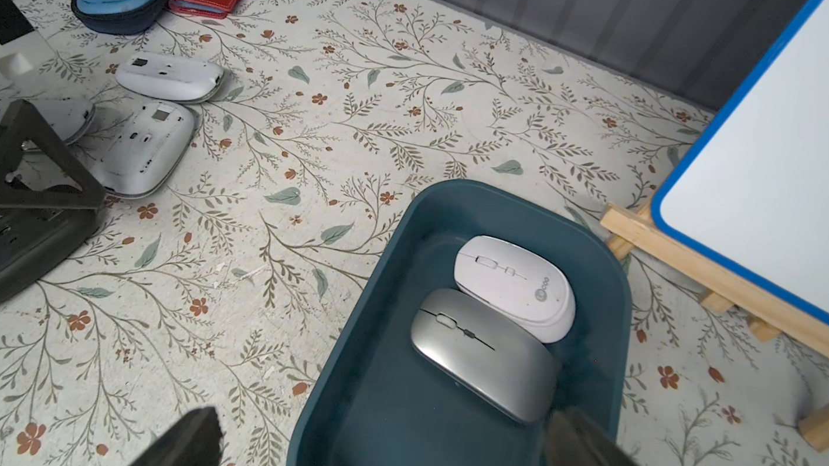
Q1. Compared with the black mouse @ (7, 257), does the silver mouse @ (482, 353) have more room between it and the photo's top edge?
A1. yes

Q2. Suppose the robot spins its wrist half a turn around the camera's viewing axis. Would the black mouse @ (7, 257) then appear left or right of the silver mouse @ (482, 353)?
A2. right

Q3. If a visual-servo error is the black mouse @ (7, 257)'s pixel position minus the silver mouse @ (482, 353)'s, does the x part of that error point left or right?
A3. left

